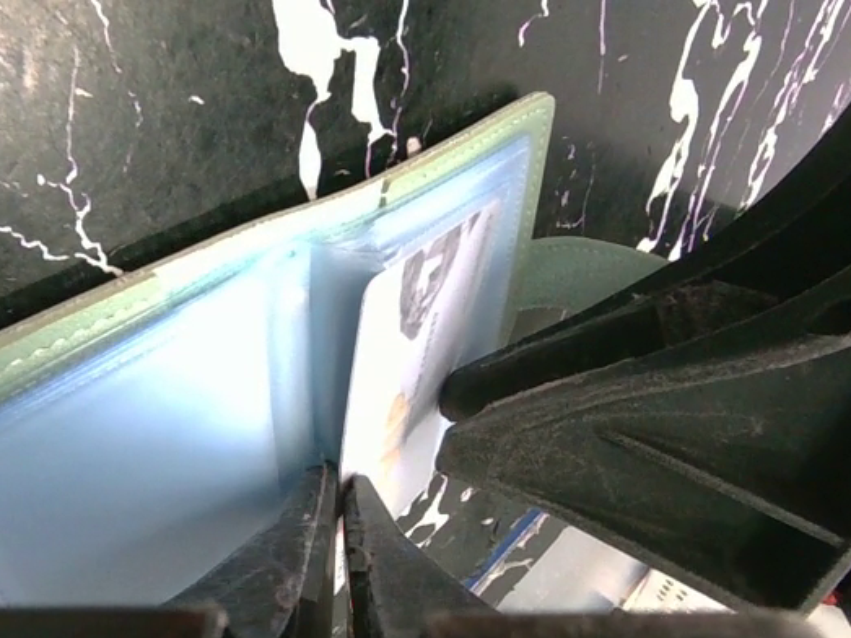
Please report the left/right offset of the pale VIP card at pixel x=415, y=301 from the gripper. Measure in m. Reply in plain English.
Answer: The horizontal offset in the image from the tool tip to the pale VIP card at pixel x=415, y=301 is 0.016 metres to the right.
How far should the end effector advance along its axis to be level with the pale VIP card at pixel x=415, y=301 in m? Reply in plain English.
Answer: Moving straight along its axis, the tool tip reaches the level of the pale VIP card at pixel x=415, y=301 after 0.023 metres.
